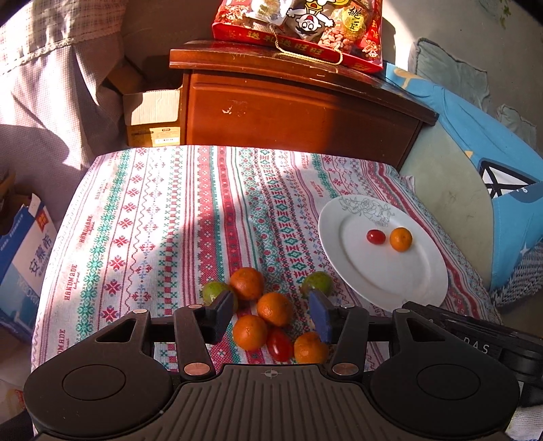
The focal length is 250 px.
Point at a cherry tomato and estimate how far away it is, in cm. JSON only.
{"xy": [280, 345], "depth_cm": 19.1}
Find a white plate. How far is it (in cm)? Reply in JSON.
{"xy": [389, 277], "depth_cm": 28.1}
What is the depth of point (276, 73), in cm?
30.9
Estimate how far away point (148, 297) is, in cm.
20.4
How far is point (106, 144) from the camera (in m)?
0.434
